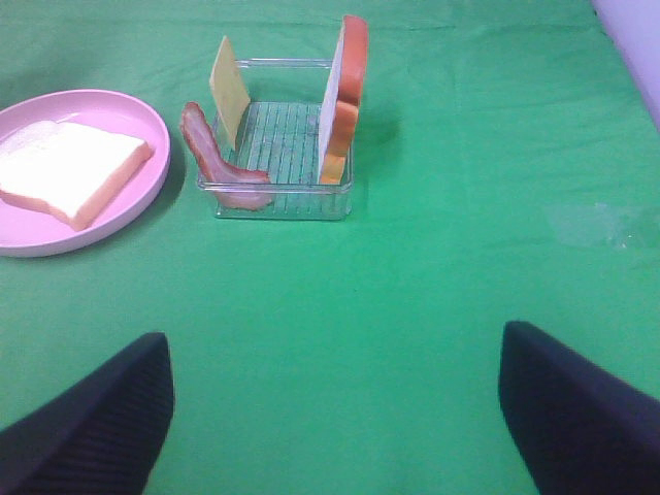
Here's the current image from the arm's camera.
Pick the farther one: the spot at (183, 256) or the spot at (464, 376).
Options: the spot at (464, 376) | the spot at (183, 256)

the spot at (183, 256)

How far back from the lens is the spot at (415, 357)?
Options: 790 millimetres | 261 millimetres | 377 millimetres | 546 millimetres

377 millimetres

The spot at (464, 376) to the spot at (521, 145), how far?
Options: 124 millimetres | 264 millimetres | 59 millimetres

264 millimetres

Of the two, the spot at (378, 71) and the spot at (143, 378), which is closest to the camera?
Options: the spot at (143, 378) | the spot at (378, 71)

the spot at (143, 378)

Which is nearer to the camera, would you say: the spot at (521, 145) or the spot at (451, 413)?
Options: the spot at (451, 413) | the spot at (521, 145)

the spot at (451, 413)

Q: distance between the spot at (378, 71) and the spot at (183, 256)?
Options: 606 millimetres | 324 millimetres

324 millimetres

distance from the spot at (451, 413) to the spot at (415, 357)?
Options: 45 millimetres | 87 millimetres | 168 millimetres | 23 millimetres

45 millimetres

